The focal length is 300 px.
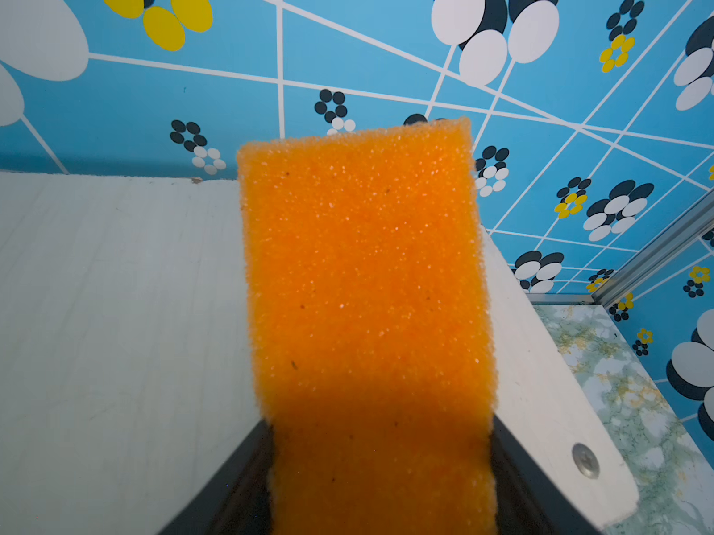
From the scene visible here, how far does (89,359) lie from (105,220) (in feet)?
0.245

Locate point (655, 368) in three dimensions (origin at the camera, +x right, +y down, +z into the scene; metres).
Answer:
(0.650, 0.207, 0.621)

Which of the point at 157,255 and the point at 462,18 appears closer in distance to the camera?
the point at 157,255

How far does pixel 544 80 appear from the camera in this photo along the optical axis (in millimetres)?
344

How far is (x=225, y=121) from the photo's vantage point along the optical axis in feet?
1.160

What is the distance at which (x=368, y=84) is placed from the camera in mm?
334

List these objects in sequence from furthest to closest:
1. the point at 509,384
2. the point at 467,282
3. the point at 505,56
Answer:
1. the point at 505,56
2. the point at 509,384
3. the point at 467,282

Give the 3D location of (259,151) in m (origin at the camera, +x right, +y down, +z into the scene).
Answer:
(-0.026, -0.030, 0.083)

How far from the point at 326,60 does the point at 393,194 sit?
0.995 ft

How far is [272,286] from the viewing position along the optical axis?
0.083 meters

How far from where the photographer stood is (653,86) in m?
0.356

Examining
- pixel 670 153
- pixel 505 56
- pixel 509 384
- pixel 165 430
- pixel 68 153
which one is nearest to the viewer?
pixel 165 430

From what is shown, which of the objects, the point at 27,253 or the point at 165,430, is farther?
the point at 27,253

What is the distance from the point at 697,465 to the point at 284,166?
0.799 metres

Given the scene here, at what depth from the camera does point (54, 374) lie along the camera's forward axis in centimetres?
12.1

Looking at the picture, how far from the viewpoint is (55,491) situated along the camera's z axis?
0.103 m

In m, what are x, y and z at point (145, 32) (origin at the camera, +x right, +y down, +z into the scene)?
(-0.200, -0.208, 0.286)

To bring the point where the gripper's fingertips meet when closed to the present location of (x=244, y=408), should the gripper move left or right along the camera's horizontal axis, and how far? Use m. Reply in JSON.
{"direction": "left", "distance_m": 0.049}

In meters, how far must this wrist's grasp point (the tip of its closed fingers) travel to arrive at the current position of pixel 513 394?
0.084

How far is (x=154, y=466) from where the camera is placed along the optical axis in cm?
11.0

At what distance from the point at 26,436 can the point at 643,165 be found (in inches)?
27.55

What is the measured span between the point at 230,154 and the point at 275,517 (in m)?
0.384

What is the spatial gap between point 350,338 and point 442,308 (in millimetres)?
26

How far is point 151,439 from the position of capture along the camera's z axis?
114 millimetres

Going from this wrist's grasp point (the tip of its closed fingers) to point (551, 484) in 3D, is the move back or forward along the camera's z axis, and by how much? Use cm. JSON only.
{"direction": "back", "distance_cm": 3.2}

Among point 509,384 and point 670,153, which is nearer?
point 509,384

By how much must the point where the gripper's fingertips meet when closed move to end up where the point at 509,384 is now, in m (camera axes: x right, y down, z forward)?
(0.068, 0.009, 0.048)
